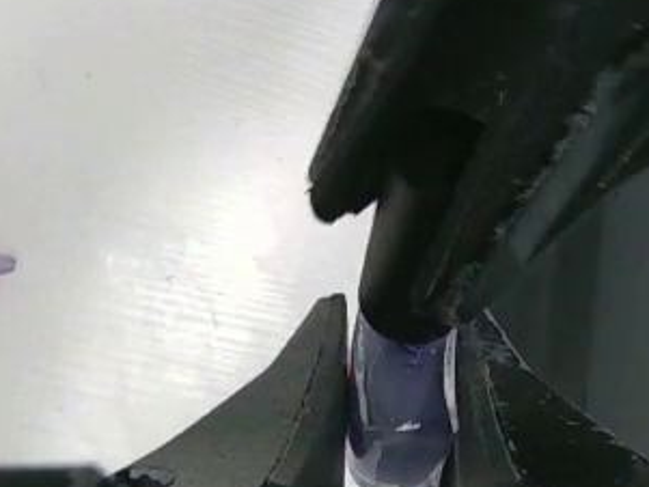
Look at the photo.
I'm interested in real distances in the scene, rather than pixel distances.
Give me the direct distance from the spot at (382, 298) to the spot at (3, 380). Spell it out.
two hundred eighty-six millimetres

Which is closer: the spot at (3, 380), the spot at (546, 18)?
the spot at (546, 18)

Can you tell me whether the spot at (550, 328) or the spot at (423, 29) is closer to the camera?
the spot at (423, 29)

